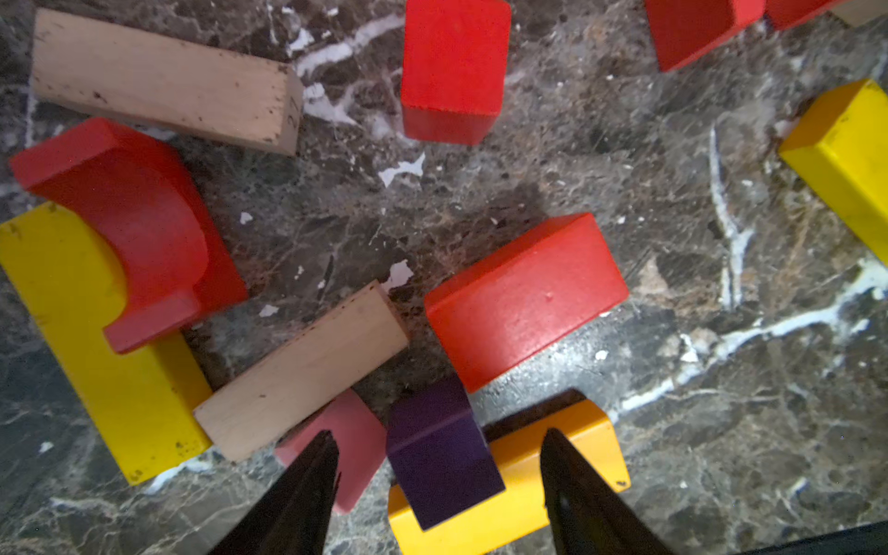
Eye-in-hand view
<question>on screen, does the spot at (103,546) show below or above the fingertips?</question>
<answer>below</answer>
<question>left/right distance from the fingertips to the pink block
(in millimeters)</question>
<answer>left: 31</answer>
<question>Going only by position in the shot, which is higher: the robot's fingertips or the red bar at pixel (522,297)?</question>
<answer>the red bar at pixel (522,297)</answer>
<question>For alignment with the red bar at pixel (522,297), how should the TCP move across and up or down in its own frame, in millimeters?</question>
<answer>right: 26, up: 38</answer>
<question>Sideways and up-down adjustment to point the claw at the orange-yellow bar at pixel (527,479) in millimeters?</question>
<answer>right: 34, down: 30</answer>
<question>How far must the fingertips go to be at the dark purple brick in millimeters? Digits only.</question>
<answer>5</answer>
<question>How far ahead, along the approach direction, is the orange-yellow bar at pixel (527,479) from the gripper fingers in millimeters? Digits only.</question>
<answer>8</answer>
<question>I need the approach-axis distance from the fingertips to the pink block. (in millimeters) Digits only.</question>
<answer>14</answer>
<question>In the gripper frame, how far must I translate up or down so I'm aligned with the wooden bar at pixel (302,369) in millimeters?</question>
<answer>up: 11</answer>
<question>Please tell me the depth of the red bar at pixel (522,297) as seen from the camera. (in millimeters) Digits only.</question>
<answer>96</answer>
